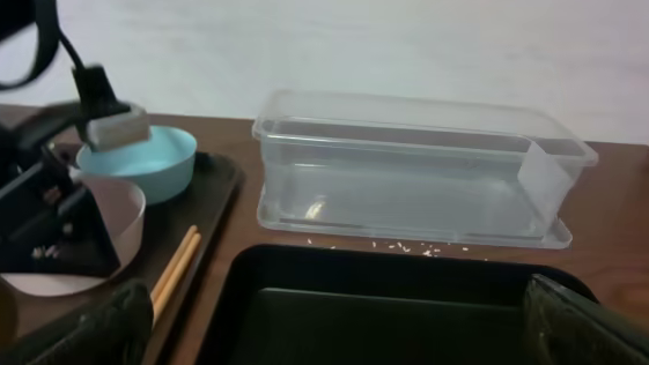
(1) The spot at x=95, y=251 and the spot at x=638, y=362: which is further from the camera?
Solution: spot at x=95, y=251
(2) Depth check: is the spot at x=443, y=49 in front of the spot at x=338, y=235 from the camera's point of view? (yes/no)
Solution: no
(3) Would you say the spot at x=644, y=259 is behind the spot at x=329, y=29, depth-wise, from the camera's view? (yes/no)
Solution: no
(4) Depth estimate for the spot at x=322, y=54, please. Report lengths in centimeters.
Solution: 56.2
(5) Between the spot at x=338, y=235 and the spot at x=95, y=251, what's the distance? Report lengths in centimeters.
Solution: 20.8
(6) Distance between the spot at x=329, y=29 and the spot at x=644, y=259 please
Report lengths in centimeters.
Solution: 46.9
